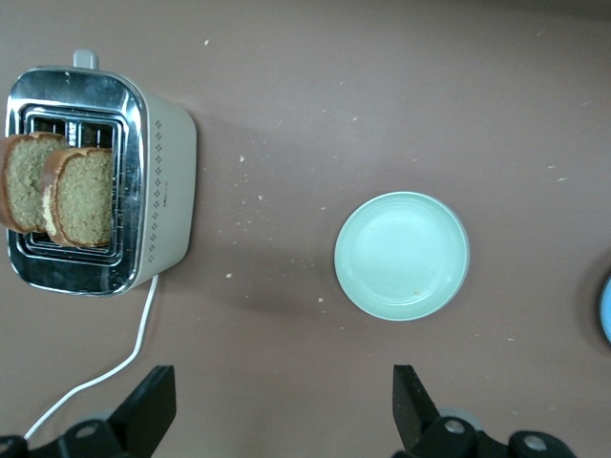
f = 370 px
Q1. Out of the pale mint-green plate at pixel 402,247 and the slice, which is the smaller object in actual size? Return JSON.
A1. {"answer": "slice"}

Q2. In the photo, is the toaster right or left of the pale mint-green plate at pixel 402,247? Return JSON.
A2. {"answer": "left"}

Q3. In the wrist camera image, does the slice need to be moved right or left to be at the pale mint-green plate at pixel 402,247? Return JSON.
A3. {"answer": "right"}

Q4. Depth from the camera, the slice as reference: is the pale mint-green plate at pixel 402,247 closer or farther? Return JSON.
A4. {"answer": "farther"}

